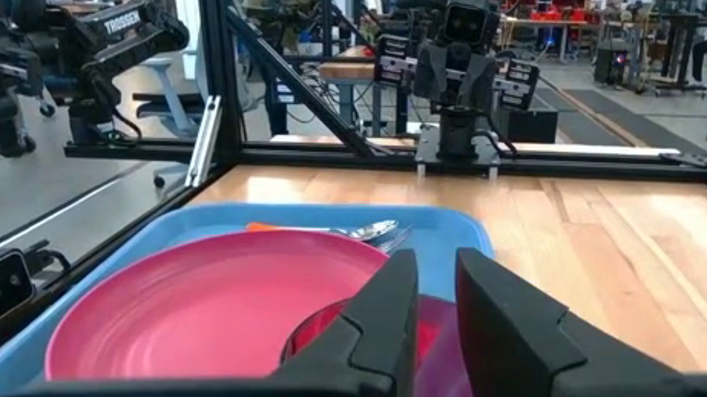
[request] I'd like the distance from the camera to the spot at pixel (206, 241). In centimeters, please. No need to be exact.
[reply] about 47 cm
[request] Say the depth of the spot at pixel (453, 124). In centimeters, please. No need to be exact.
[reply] about 72 cm
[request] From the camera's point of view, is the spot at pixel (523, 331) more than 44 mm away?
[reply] yes
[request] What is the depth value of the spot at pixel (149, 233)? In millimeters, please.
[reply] about 513 mm
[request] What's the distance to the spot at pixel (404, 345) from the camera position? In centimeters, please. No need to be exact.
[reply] about 6 cm
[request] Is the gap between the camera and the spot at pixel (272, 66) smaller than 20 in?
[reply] no
